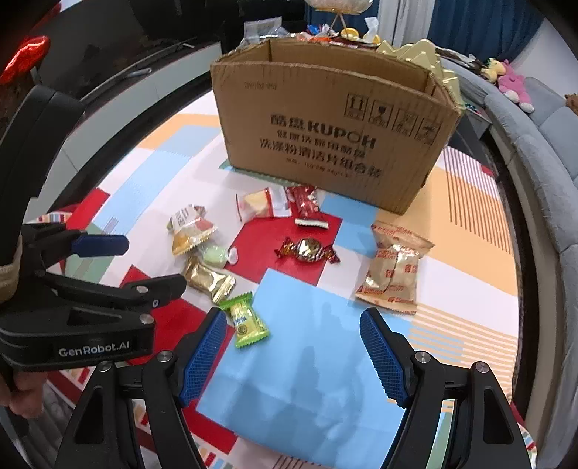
farther from camera: the spot at pixel (317,92) than the spot at pixel (115,265)? no
How far away from the viewer does the spot at pixel (418,147) sit? [inches] Number only. 6.6
What depth would a depth sensor at the camera report for the spot at pixel (396,238)? [inches] Number only. 7.4
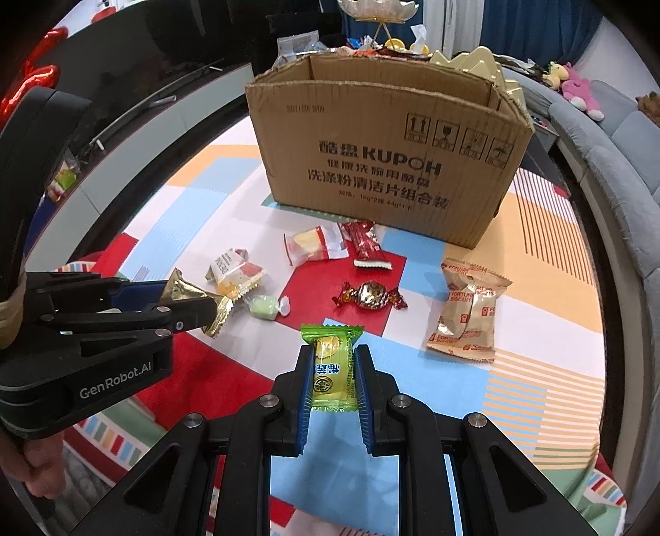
farther from camera: the spot at pixel (499,198) than the spot at pixel (317,350)? yes
How far away from the viewer does the spot at pixel (196,130) sit? [inches] Number only. 42.9
What depth would a depth sensor at the camera report for the spot at pixel (256,484)? [inches] Number only. 1.7
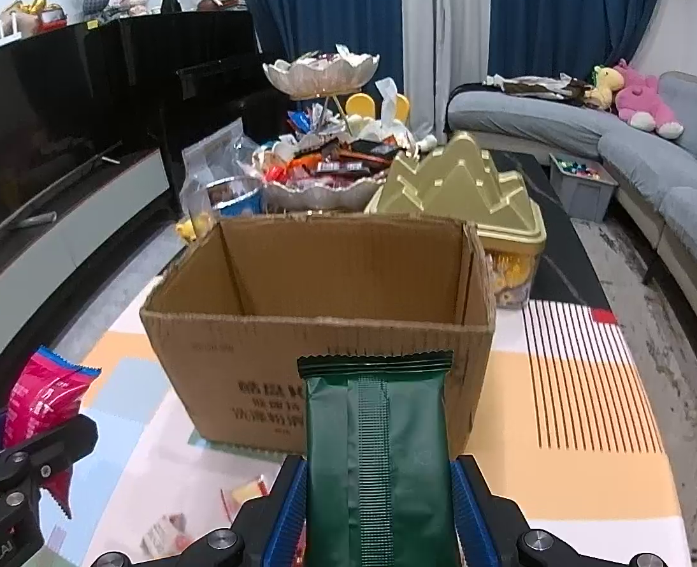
farther from camera: the spot at pixel (240,275) than the spot at pixel (503,519)? yes
How far away from the viewer does the spot at pixel (228,444) sit? [inches] Number only. 12.9
What depth would a depth sensor at the camera report for the spot at pixel (416,26)? [inches] Number only. 84.0
